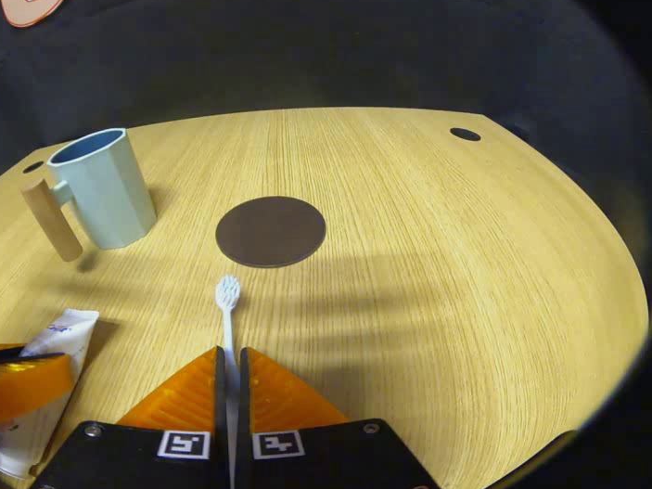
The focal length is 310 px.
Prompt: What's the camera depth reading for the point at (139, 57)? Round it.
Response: 13 inches

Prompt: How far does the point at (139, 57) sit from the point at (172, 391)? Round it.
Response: 21 inches

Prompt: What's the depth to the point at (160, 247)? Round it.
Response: 8 inches

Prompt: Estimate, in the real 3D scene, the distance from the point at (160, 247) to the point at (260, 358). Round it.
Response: 5 inches

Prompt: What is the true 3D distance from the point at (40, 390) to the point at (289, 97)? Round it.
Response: 20 inches

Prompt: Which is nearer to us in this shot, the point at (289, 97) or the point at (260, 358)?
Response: the point at (260, 358)

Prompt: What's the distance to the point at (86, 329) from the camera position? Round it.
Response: 5 inches

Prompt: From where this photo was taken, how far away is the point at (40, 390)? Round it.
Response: 3 inches

